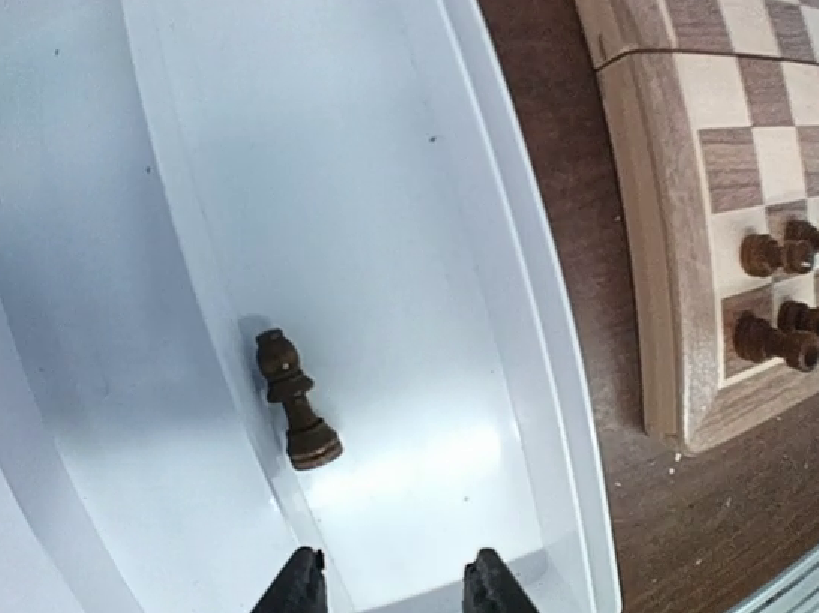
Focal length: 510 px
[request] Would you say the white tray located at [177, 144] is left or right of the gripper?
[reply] I'd say left.
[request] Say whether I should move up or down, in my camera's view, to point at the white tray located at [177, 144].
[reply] Move the hand up.
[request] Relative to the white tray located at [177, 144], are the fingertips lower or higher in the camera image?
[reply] In the camera image, the fingertips appear lower than the white tray located at [177, 144].
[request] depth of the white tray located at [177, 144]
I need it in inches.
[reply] The camera is 5.6 inches from the white tray located at [177, 144].
